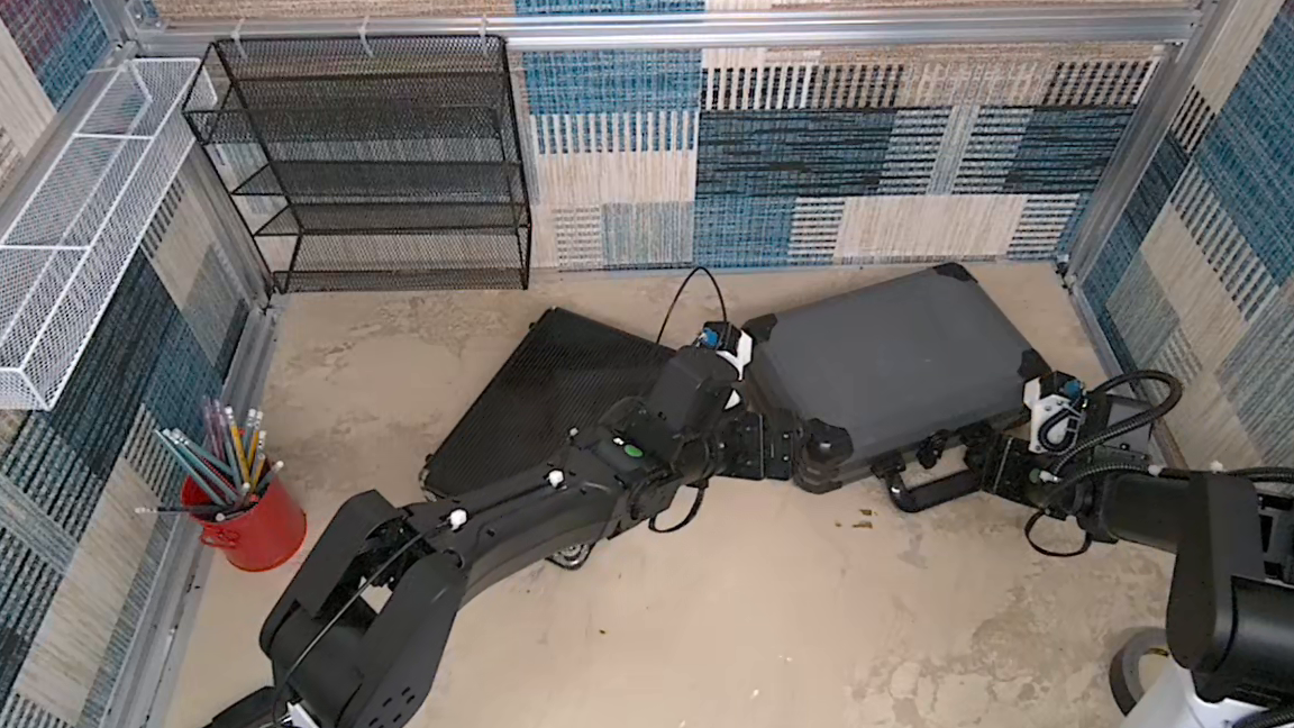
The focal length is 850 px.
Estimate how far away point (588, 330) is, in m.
1.092
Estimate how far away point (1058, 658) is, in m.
0.883
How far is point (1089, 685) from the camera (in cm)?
86.3
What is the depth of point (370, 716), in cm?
47.7
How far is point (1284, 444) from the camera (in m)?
0.880
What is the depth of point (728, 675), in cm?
87.0
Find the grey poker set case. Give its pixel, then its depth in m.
(901, 366), 0.992 m
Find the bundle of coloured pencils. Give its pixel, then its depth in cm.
(243, 471), 90.4 cm
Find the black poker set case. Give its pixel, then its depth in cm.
(527, 400), 105.0 cm
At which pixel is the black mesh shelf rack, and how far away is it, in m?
(346, 163), 1.113 m
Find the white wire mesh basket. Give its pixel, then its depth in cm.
(25, 321), 72.6 cm
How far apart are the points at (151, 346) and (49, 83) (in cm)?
30.4
